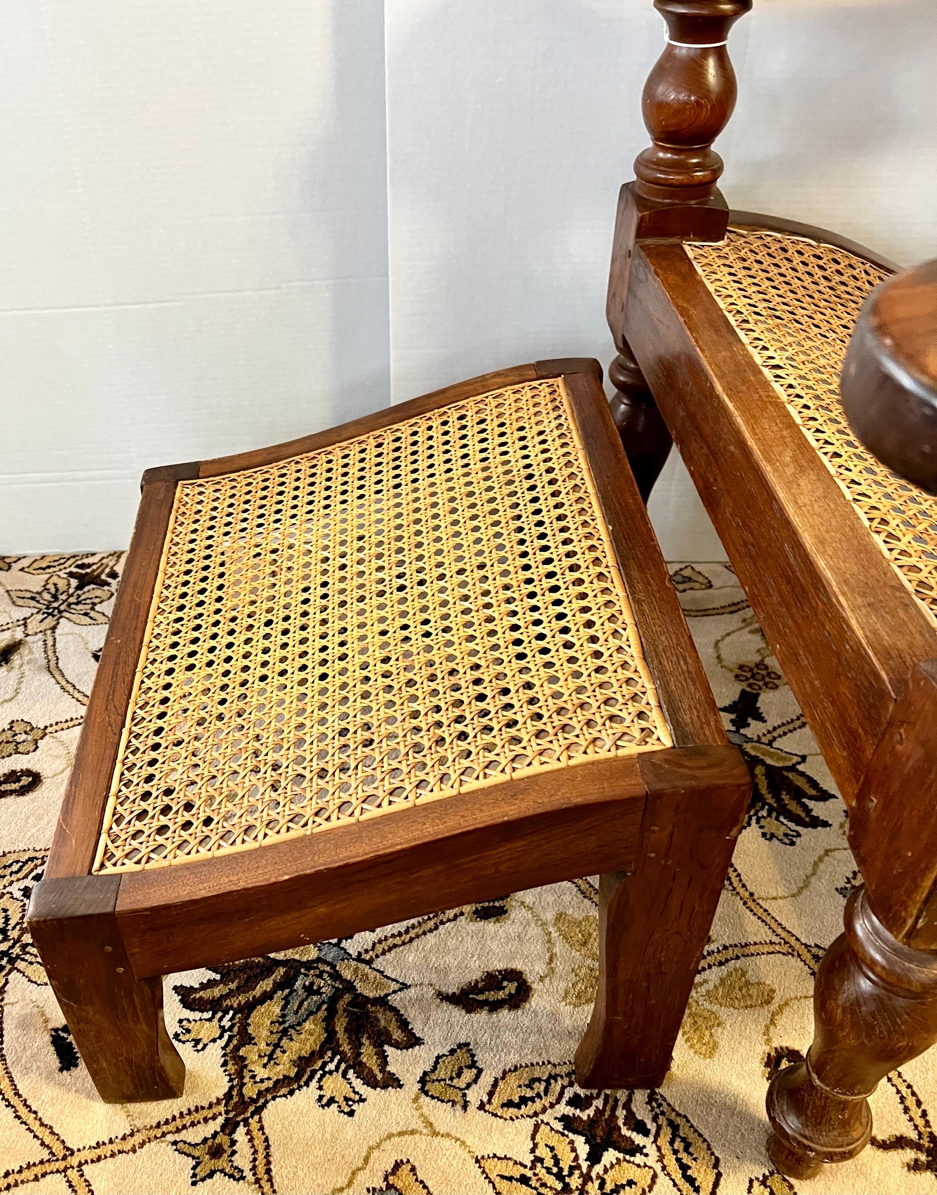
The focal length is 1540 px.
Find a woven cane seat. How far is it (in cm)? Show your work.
Pixel: (375, 636)
Endpoints: (112, 779), (600, 516)
Size in pixels = sqrt((600 - 112)^2 + (779 - 516)^2) = 554 px
Physical size ≈ 35.4 cm
Depth = focal length * physical size / size in pixels = 1540 * 35.4 / 554 = 98.4 cm
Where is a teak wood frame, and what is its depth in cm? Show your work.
Pixel: (411, 850)
Endpoints: (29, 922), (734, 748)
Size in pixels = sqrt((734 - 29)^2 + (922 - 748)^2) = 726 px
Physical size ≈ 41.7 cm
Depth = focal length * physical size / size in pixels = 1540 * 41.7 / 726 = 88.5 cm
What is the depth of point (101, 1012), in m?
0.908
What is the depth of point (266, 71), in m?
1.185
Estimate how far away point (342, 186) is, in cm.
125.0
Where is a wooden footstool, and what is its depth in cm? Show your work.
Pixel: (393, 720)
Endpoints: (29, 917), (662, 576)
Size in pixels = sqrt((662 - 29)^2 + (917 - 576)^2) = 719 px
Physical size ≈ 43.9 cm
Depth = focal length * physical size / size in pixels = 1540 * 43.9 / 719 = 94.0 cm
